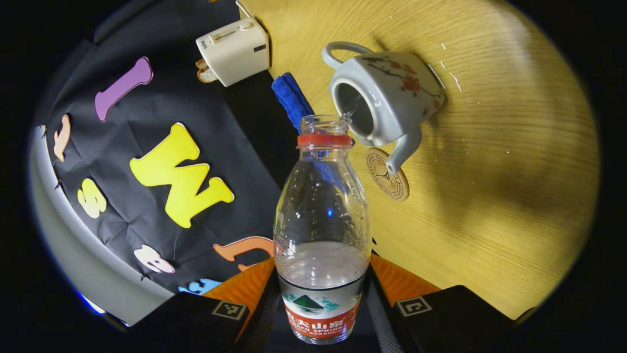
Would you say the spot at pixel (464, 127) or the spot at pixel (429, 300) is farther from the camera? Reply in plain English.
That would be the spot at pixel (464, 127).

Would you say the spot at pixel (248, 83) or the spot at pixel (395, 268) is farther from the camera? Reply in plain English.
That would be the spot at pixel (248, 83).

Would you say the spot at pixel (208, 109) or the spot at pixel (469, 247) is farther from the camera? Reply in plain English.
That would be the spot at pixel (208, 109).

